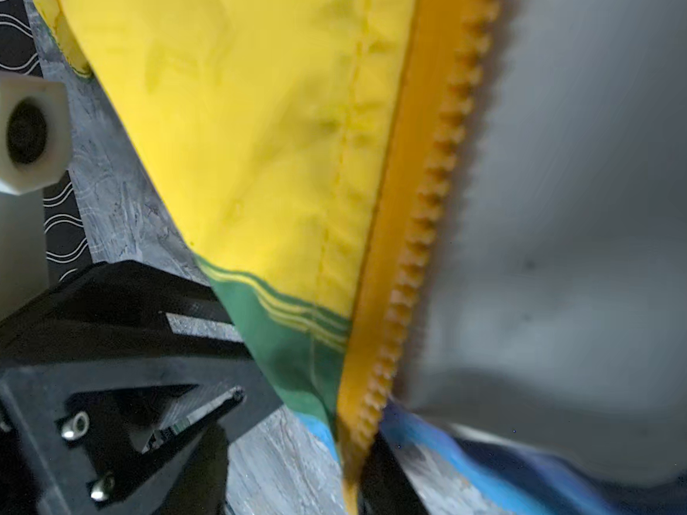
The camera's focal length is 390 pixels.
Calculate the distance from the orange zipper @ (412, 244) to the spot at (200, 26). (Unit: cm) Return JSON. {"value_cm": 5.9}
How far is the spot at (401, 344) located from the spot at (371, 323), in cm? Return JSON. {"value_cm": 0.7}
Need to know if the spot at (371, 323) is further from the camera than the spot at (426, 473). Return JSON. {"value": false}
Q: distance between the spot at (361, 408) and the spot at (147, 213), in cm? Return JSON. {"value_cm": 24.2}
